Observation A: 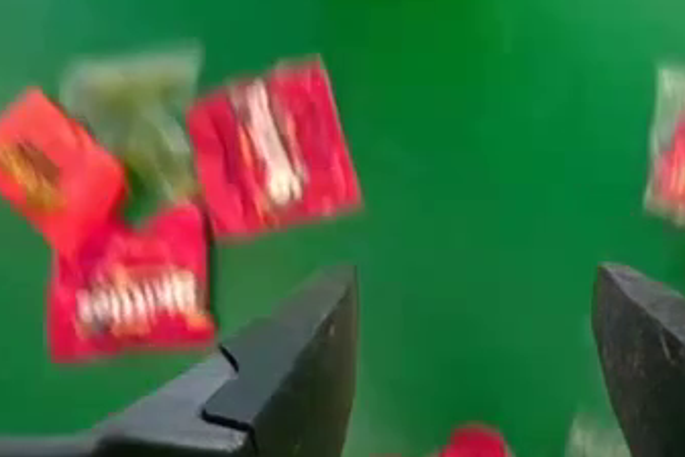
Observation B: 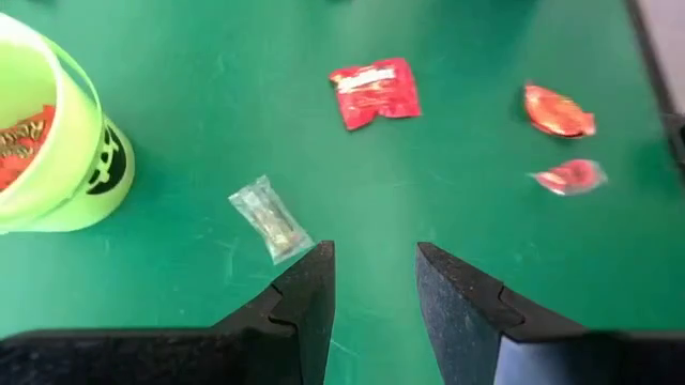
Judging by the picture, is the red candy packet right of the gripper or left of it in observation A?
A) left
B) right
A
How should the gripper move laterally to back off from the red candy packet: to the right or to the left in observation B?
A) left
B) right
A
